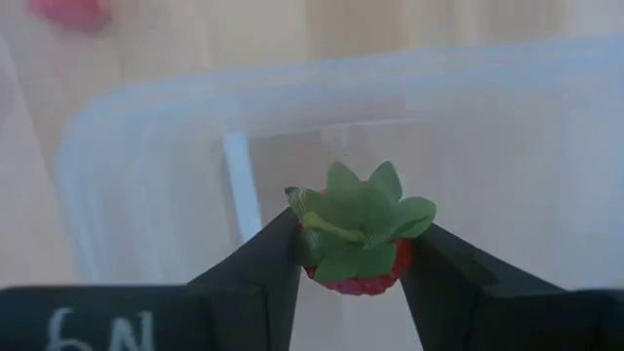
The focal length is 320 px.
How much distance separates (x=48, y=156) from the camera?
0.15m

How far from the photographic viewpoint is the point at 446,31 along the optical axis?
0.17 meters

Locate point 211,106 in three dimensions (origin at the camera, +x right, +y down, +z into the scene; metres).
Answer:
(-0.051, -0.035, 0.161)

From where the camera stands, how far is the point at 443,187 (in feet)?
0.61

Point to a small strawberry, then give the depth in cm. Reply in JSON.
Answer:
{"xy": [360, 234], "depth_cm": 8.6}

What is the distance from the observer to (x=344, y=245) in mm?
87

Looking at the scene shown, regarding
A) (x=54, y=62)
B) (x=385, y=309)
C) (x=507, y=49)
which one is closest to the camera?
(x=54, y=62)

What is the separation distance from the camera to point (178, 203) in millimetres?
168

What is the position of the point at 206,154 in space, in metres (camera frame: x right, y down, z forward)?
(-0.055, -0.011, 0.165)

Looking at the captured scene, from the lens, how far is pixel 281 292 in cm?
7.8

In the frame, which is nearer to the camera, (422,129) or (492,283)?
(492,283)

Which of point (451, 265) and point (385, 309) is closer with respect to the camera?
point (451, 265)

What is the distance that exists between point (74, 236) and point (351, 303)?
0.16m

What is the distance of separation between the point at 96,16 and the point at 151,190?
8.4 centimetres

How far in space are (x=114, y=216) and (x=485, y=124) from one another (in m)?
0.21

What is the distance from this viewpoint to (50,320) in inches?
1.33

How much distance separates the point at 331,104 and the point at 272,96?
0.03m

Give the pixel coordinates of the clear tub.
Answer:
(146,175)

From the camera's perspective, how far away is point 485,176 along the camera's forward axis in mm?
190
